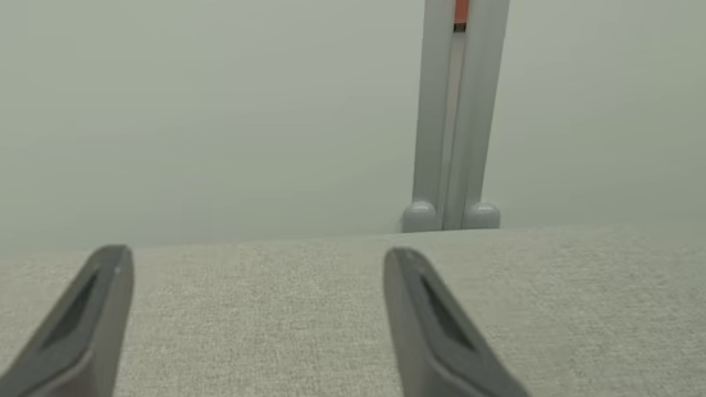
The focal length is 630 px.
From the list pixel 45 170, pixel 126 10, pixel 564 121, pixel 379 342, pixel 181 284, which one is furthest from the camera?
pixel 564 121

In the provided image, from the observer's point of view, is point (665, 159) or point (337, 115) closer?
point (337, 115)

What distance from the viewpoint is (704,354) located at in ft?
1.01

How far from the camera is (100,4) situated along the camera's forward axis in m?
0.60

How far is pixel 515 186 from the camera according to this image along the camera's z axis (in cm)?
75.0

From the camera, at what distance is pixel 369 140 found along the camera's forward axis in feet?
2.33

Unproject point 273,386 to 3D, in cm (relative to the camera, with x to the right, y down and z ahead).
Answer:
(-3.5, 8.4, 27.4)

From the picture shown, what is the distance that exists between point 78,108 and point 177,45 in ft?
0.42

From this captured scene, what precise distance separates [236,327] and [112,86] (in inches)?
16.45

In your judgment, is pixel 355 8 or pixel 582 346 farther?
pixel 355 8

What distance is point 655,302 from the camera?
34.8cm

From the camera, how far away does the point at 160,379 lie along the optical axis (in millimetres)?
276

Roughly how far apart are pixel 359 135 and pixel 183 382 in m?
0.47

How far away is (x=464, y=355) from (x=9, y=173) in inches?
27.39

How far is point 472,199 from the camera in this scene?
2.473 ft

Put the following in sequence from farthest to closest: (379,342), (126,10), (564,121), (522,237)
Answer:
(564,121)
(126,10)
(522,237)
(379,342)

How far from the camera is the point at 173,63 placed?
637mm

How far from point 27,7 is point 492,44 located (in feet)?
1.54

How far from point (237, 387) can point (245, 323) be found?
49 mm

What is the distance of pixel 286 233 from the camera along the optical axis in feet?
2.43

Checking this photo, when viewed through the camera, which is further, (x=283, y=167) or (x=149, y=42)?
(x=283, y=167)

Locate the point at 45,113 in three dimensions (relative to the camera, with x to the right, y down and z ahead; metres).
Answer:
(-0.330, -0.095, 0.634)

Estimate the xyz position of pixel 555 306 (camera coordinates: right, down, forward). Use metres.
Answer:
(0.102, 0.056, 0.342)
